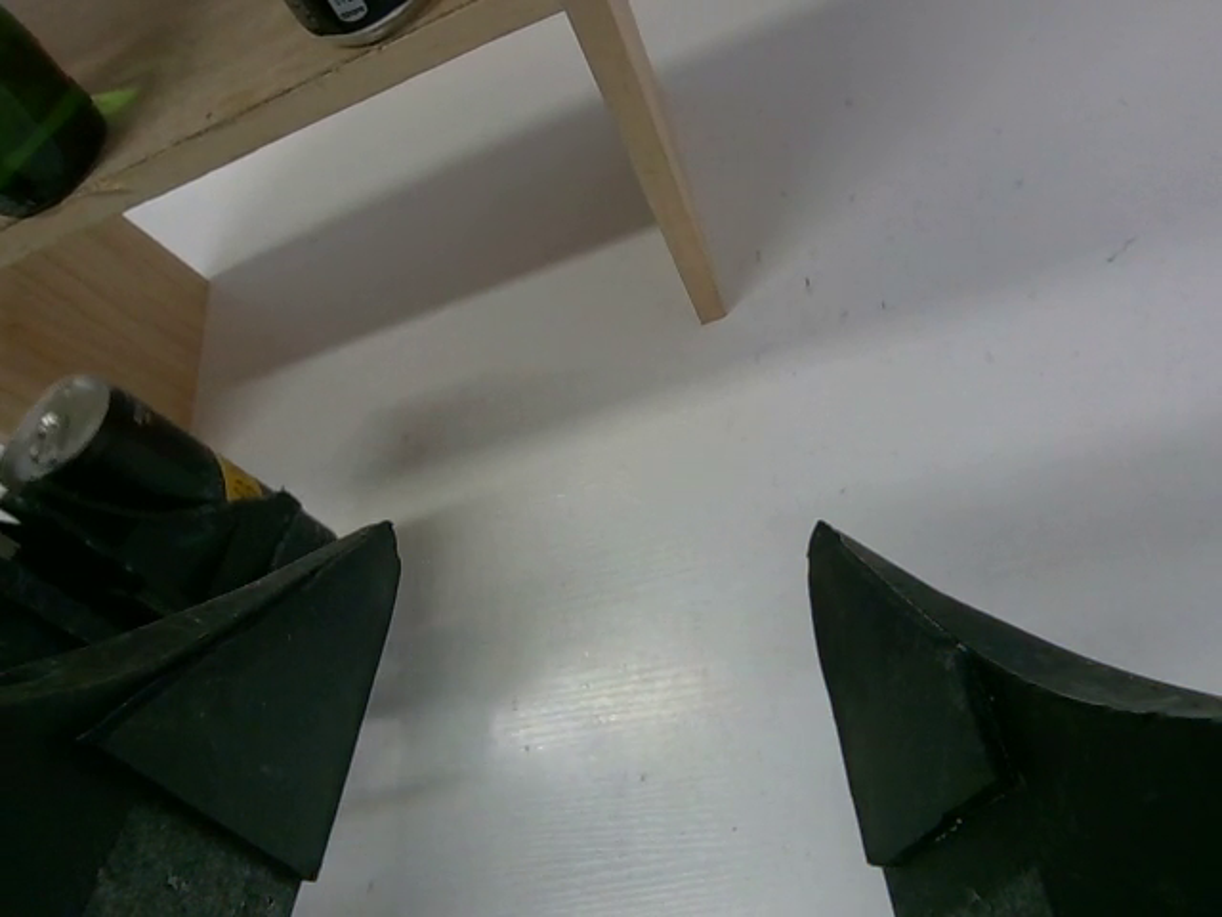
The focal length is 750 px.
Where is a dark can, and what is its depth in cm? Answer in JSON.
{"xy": [90, 440], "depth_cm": 28.8}
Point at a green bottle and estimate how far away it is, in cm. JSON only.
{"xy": [52, 128], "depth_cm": 27.6}
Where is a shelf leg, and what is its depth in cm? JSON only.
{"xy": [625, 67], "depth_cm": 27.8}
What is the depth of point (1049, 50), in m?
0.419
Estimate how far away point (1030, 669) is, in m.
0.078
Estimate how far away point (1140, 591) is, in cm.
30.2
